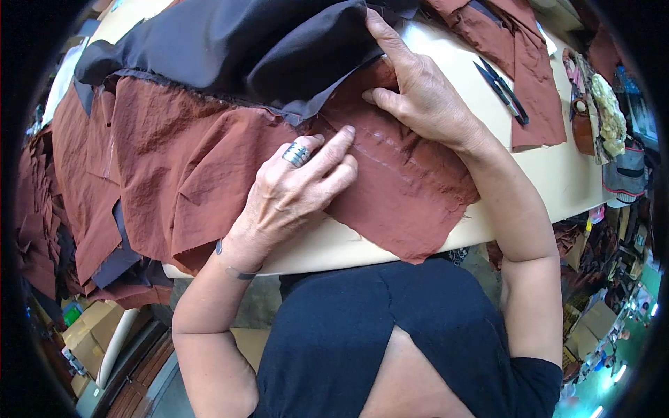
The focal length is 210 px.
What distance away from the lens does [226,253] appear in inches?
7.01

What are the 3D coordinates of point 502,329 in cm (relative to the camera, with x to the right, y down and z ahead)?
(16.8, 11.6, 15.4)

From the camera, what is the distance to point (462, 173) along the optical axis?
0.20m

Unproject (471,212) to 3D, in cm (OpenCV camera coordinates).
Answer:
(15.1, -0.7, 21.7)

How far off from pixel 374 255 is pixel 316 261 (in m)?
0.07

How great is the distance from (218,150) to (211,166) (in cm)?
1.7

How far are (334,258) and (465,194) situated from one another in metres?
0.17

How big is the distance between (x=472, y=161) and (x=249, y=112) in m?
0.21

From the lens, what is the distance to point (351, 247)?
0.23m

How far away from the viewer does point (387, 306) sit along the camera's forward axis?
0.18m

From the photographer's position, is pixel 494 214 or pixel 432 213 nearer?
pixel 494 214

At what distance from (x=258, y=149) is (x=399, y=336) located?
223 mm

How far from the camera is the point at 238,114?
169 mm

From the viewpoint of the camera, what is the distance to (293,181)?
0.16m

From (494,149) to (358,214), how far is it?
5.81 inches

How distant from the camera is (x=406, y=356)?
0.15 meters

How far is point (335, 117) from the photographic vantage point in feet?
0.63

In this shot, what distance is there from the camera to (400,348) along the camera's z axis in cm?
15.9

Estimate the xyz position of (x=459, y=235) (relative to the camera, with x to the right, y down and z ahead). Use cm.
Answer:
(13.9, 2.0, 22.5)
